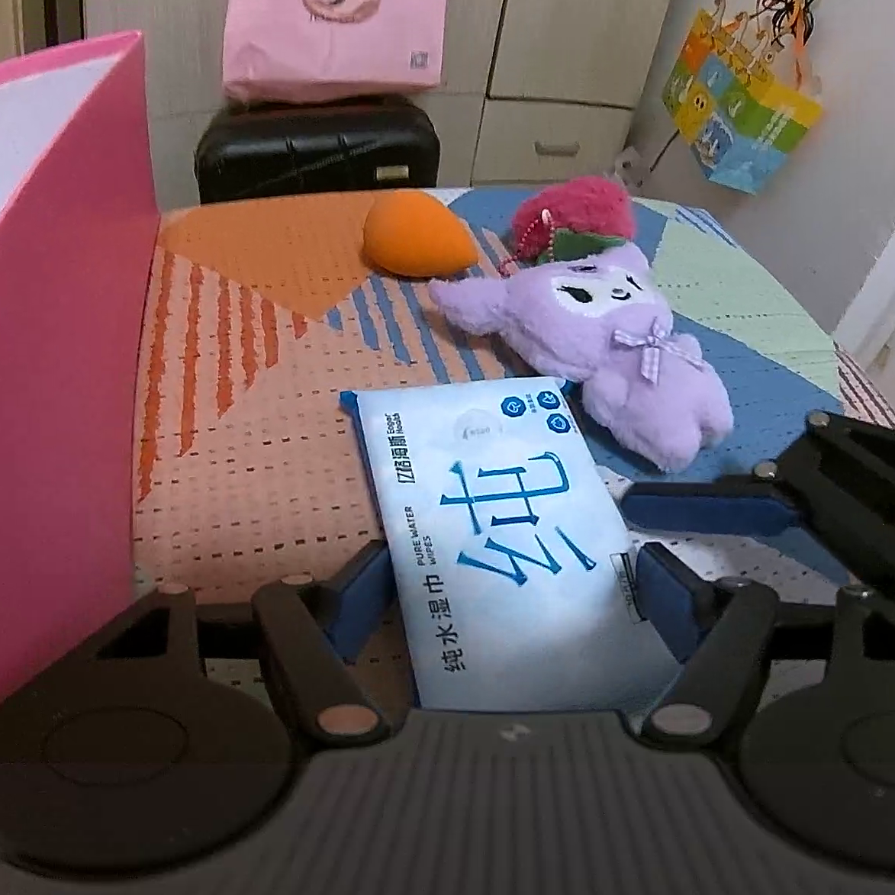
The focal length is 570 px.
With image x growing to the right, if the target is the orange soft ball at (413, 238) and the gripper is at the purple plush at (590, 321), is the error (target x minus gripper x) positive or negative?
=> negative
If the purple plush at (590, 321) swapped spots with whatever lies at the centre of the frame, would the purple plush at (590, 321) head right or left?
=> left
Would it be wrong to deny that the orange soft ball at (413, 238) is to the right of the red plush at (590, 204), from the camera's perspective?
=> no
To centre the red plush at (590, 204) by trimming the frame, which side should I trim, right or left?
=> left
